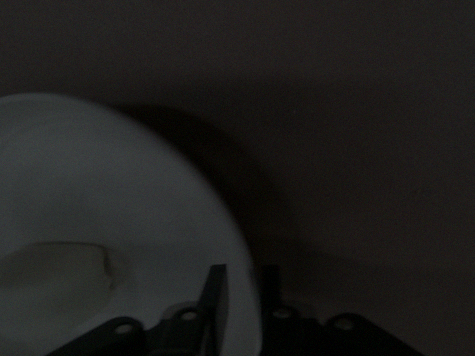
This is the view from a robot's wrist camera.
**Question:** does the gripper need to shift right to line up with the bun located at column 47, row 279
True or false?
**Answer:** false

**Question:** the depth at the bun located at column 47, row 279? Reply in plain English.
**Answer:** It's roughly 177 mm from the lens.

